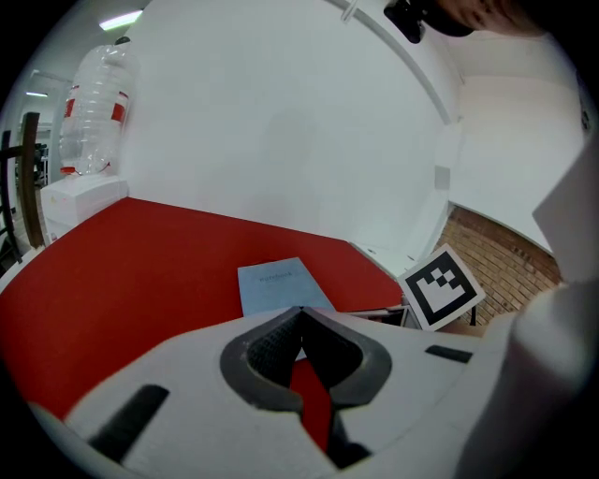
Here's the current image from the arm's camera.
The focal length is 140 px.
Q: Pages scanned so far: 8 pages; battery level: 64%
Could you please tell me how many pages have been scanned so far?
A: 8 pages
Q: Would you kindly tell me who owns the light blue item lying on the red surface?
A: Sorry, the photo can't show that.
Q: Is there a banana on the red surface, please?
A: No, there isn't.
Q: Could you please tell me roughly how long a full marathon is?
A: About 42.2 kilometres
Q: For this image, determine the depth of the notebook seen at column 278, row 286.
A: 10.7 inches.
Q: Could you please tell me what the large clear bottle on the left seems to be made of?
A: It seems to be made of transparent plastic.
Q: What is the depth value of the spot at column 304, row 171?
A: 23.8 inches.
